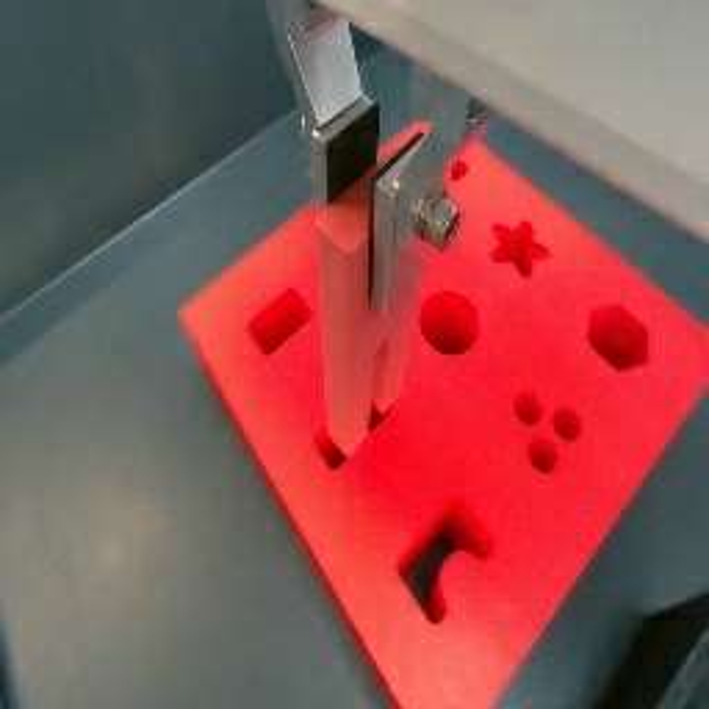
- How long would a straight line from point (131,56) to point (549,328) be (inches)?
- 12.7 inches
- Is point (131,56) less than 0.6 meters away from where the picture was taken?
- yes
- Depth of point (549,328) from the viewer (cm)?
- 24.7 centimeters
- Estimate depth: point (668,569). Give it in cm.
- 23.6 centimeters
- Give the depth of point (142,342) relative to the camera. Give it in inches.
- 12.5 inches
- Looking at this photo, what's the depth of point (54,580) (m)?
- 0.249 meters
